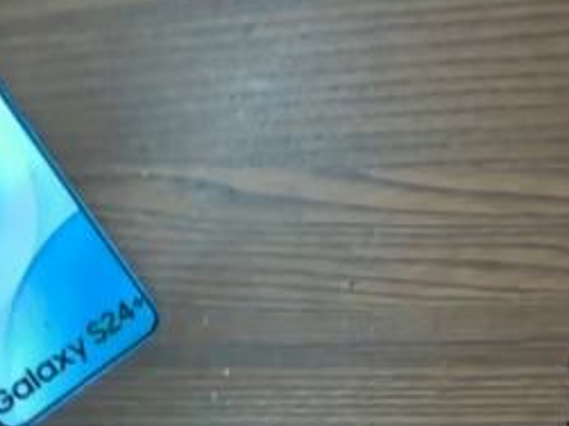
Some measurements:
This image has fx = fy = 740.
[request] If I drew a straight line from the point at (x=255, y=184) to the point at (x=216, y=150), how long would it be?
1. 2.2cm
2. 8.3cm
3. 16.2cm
4. 4.2cm
[reply] 1. 2.2cm
[request] Can you estimate how far the point at (x=177, y=270) is from the point at (x=141, y=173)?
1. 4.3cm
2. 6.9cm
[reply] 1. 4.3cm
[request] Taking depth into account, what's the distance between the point at (x=30, y=62) and the point at (x=508, y=48)?
1. 20.9cm
2. 100.3cm
3. 9.6cm
4. 45.8cm
[reply] 1. 20.9cm
[request] Tell me the distance from the viewpoint to the point at (x=216, y=150).
1. 18.3cm
2. 30.6cm
[reply] 2. 30.6cm
